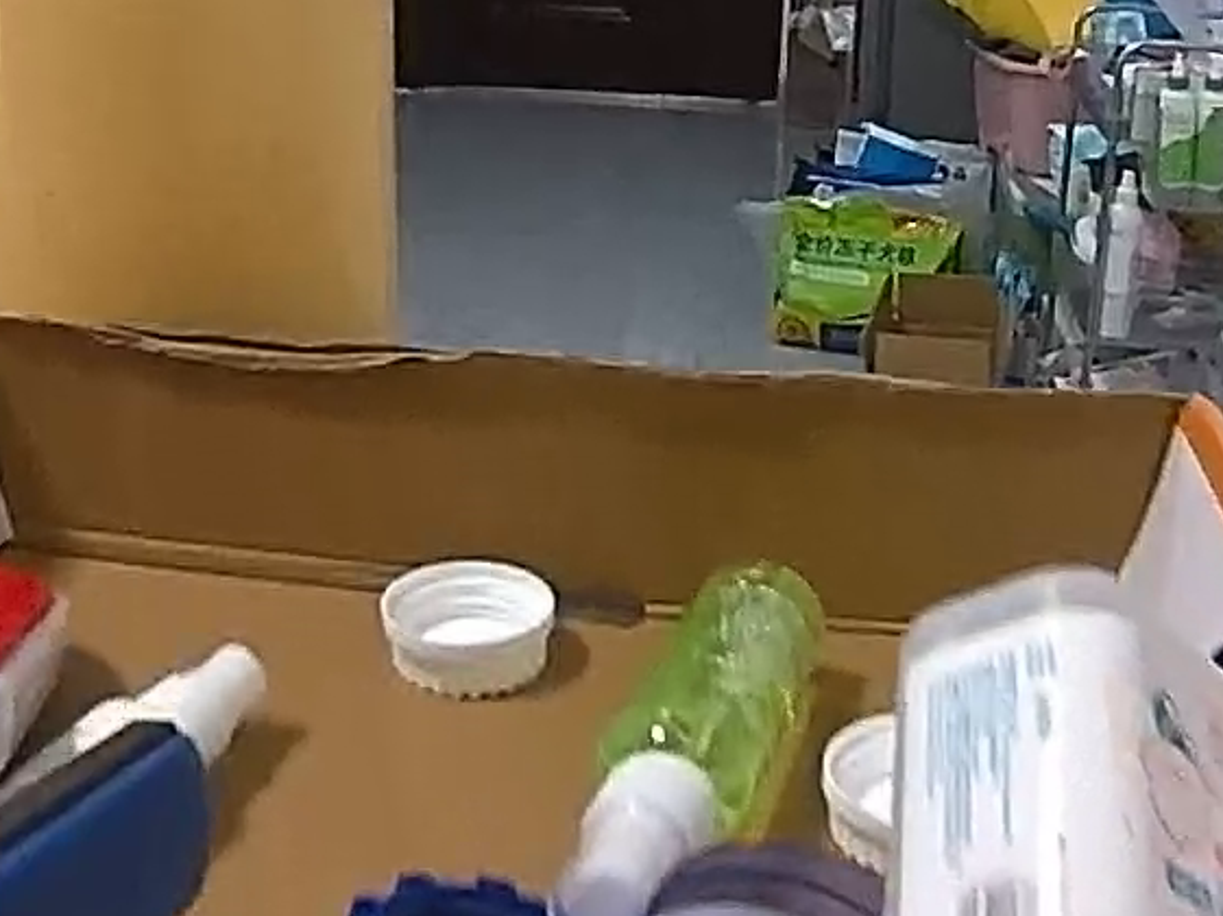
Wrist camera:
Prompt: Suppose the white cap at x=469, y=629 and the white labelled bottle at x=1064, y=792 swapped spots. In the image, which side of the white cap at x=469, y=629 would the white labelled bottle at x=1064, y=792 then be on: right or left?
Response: left

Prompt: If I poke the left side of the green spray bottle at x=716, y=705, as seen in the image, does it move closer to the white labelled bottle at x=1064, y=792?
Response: yes

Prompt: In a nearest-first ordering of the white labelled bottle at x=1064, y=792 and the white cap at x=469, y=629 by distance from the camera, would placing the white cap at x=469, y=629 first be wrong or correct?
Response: wrong

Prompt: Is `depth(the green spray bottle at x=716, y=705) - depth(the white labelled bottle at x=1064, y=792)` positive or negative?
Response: positive

